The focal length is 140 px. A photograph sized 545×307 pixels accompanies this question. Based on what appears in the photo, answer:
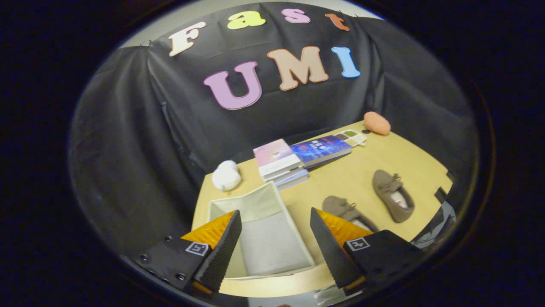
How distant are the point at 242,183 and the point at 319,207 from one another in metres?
0.37

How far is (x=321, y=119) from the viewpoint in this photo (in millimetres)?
894

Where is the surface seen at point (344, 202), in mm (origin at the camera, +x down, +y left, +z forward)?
(135, -186, 332)

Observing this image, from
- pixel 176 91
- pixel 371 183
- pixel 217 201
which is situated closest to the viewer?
pixel 217 201

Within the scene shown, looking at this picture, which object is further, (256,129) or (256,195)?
(256,129)

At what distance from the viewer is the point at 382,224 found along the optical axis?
0.26 metres

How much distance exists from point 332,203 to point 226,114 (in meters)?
0.77

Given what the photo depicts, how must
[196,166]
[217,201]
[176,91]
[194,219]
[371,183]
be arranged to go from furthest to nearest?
[196,166] > [176,91] > [194,219] > [371,183] > [217,201]

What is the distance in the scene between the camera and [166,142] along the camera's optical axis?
67.8 centimetres

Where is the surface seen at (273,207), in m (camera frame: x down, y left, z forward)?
(0.171, 0.009, 0.409)

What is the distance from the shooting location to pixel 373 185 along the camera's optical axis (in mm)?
401

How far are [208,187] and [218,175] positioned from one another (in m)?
0.13

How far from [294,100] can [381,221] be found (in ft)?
2.72

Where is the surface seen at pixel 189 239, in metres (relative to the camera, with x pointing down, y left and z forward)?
(0.069, 0.065, 0.072)

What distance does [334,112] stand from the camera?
0.87m

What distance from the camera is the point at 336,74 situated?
2.332 ft

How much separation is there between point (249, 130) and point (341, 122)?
2.196ft

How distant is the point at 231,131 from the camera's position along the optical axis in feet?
2.75

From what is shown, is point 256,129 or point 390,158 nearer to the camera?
point 390,158

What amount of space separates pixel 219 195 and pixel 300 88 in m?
0.82

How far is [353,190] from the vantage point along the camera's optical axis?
0.42 metres

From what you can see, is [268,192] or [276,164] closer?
[268,192]

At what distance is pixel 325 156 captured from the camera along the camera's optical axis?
0.55 metres
